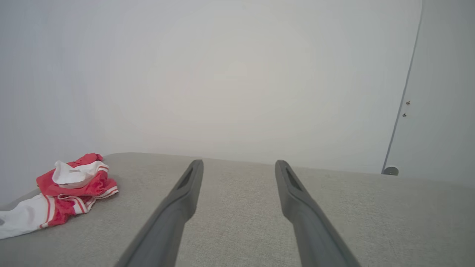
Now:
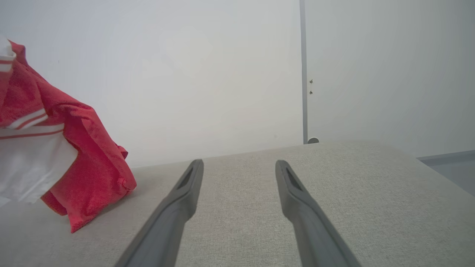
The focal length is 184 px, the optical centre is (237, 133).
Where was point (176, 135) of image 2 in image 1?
[242, 132]
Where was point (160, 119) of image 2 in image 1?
[231, 113]
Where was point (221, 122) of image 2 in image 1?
[291, 129]
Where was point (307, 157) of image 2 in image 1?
[403, 194]
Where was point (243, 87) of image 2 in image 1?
[327, 96]
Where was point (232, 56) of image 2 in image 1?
[322, 60]
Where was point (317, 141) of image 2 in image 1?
[396, 172]
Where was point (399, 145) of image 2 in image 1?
out of view
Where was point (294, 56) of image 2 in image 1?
[397, 71]
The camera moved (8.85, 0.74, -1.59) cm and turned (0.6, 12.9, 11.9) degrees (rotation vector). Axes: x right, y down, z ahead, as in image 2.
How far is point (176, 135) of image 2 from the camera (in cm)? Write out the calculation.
Same point in image 1: (242, 132)
Lens distortion: small
With the camera's turn undone = (242, 132) rotated by (-0.6, -12.9, -11.9) degrees = (200, 137)
Disparity in x = 200 - 176 = 24 px
Pixels from centre = 200 - 237 = -37 px
Depth = (focal length * move right - pixels from centre * move ahead) / disparity = (184 * 8.85 - (-37) * (-1.59)) / 24 = (1628.4 - 58.83) / 24 = 1569.57 / 24 = 65.4 cm
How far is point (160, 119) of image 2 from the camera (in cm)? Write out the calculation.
Same point in image 1: (231, 113)
Lens distortion: small
With the camera's turn undone = (231, 113) rotated by (-0.6, -12.9, -11.9) degrees = (185, 120)
Disparity in x = 185 - 160 = 25 px
Pixels from centre = 185 - 237 = -52 px
Depth = (focal length * move right - pixels from centre * move ahead) / disparity = (184 * 8.85 - (-52) * (-1.59)) / 25 = (1628.4 - 82.68) / 25 = 1545.72 / 25 = 61.8 cm
